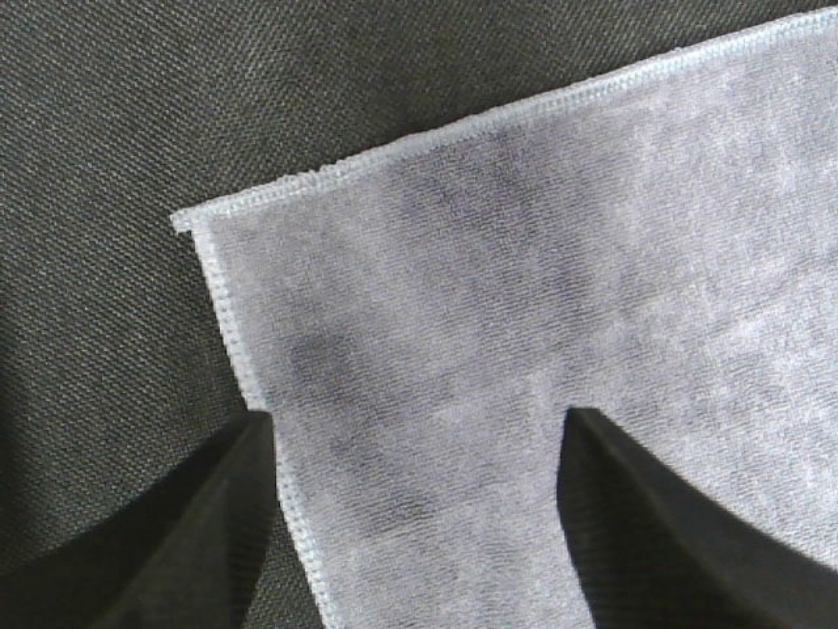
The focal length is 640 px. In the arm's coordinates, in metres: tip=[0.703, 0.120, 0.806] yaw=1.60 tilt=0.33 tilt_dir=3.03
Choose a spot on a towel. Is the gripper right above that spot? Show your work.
Towel: pixel (525, 302)
Spot straight below the gripper: (398, 379)
Gap right in the image ≈ 0.038 m
Gap up in the image ≈ 0.025 m
Image right, in the arm's axes = (cos(yaw), sin(yaw)) = (cos(1.60), sin(1.60)) = (-0.029, 1.000)
Image up, in the arm's axes = (-sin(yaw), cos(yaw)) = (-1.000, -0.029)
Move = gap right × image right + gap up × image up = 0.038 × (-0.029, 1.000) + 0.025 × (-1.000, -0.029) = (-0.026, 0.037) m
New position = tip + move = (0.703, 0.120) + (-0.026, 0.037) = (0.677, 0.157) m
Length of the move = √((-0.026)² + 0.037²) = 0.045 m
Lined up (within 0.02 m)? 0.045 ≥ 0.02, so no
